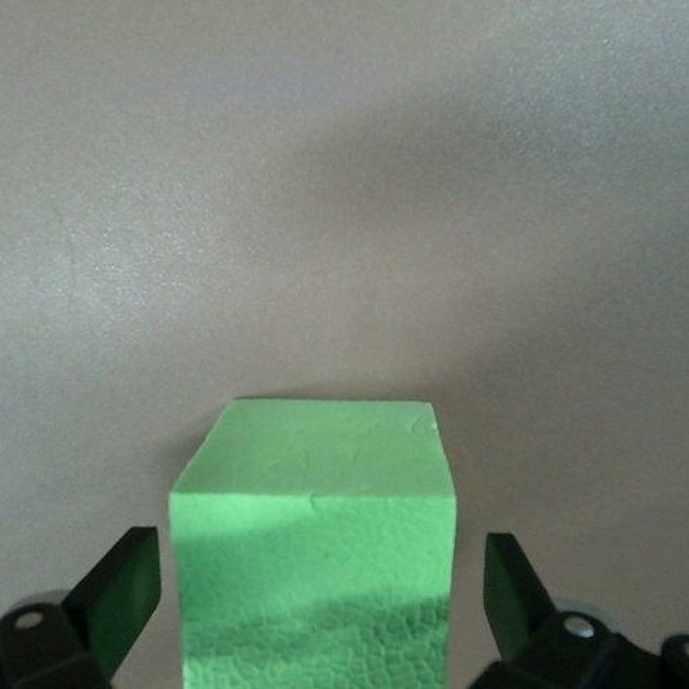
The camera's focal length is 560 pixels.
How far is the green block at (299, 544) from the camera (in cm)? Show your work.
True size ≈ 5.8 cm
Endpoints: (172, 544), (452, 544)
Apparent size = 452 - 172 = 280 px
Depth = focal length × true size / apparent size = 560 × 5.8 / 280 = 11.6 cm
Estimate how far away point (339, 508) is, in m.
0.114
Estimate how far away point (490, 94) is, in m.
0.150
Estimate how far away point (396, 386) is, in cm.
16.9
